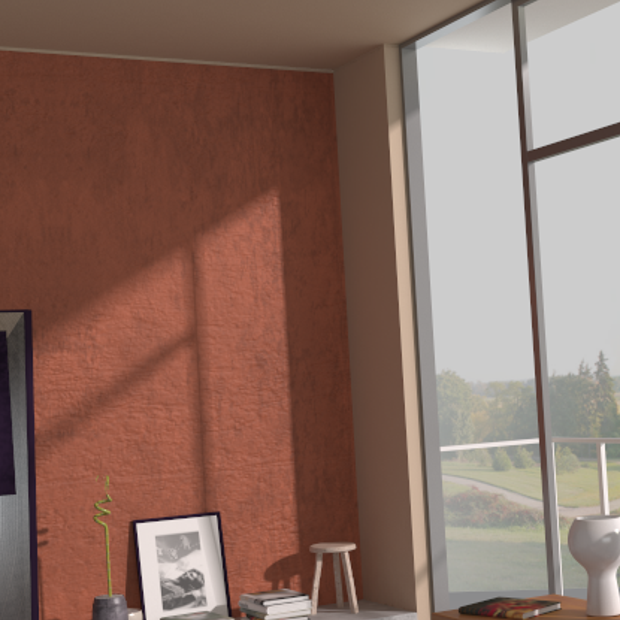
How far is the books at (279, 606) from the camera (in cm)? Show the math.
Endpoints: (239, 605), (311, 605)
Actual span ≈ 35.2 cm
Span in the image = 311 − 239 = 72 px
Focal length ≈ 1320 px
Depth = focal length × actual span ÷ span in the image = 1320 × 35.2 ÷ 72 = 645.3 cm
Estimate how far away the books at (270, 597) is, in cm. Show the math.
Endpoints: (239, 602), (308, 595)
Actual span ≈ 34.2 cm
Span in the image = √((308 − 239)² + (602 − 595)²) = 69 px
Depth = focal length × actual span ÷ span in the image = 1320 × 34.2 ÷ 69 = 654.3 cm
